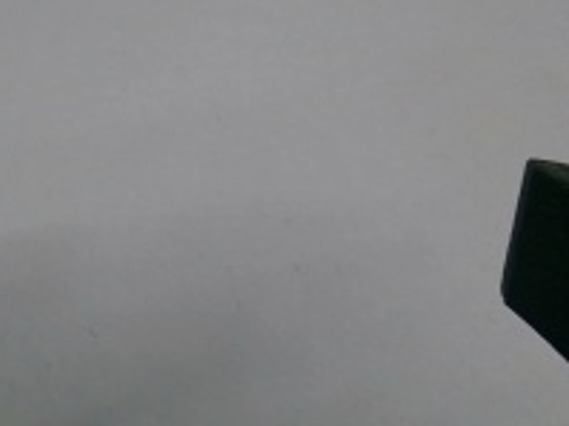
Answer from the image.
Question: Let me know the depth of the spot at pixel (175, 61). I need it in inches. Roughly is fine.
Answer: 7 inches

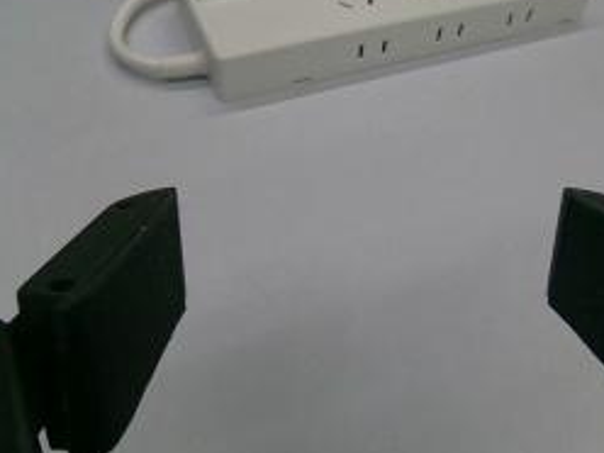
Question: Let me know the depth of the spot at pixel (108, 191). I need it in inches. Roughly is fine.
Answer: 8 inches

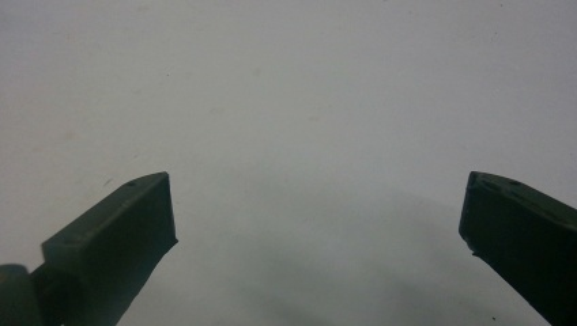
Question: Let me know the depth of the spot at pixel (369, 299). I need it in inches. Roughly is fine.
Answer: 4 inches

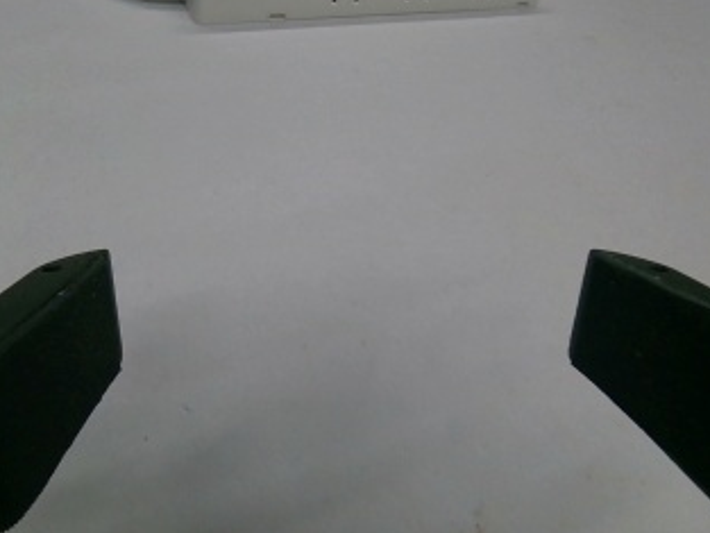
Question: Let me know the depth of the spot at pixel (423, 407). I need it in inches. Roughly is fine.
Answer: 5 inches

